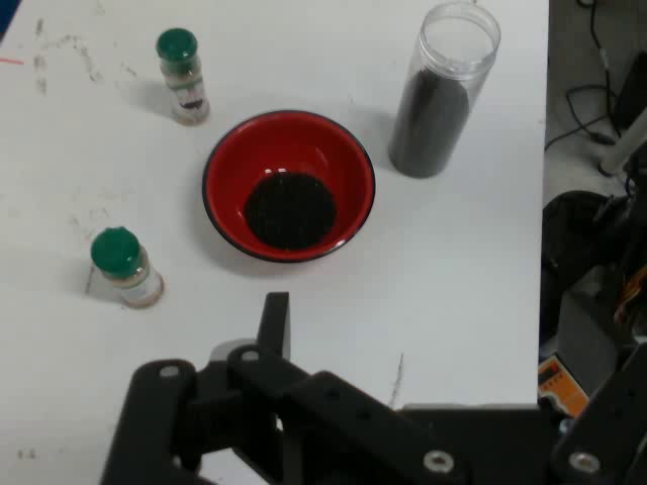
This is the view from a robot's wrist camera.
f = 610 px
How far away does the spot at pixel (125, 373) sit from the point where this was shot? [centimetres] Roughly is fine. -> It's roughly 53 centimetres from the lens.
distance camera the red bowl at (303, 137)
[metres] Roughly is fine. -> The red bowl at (303, 137) sits about 0.59 metres away.
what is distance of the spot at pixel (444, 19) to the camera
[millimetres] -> 474 millimetres, roughly.
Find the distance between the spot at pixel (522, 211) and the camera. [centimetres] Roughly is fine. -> About 61 centimetres from the camera.
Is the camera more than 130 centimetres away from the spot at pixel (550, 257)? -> no
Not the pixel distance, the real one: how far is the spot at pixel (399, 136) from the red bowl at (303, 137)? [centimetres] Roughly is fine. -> I get 9 centimetres.
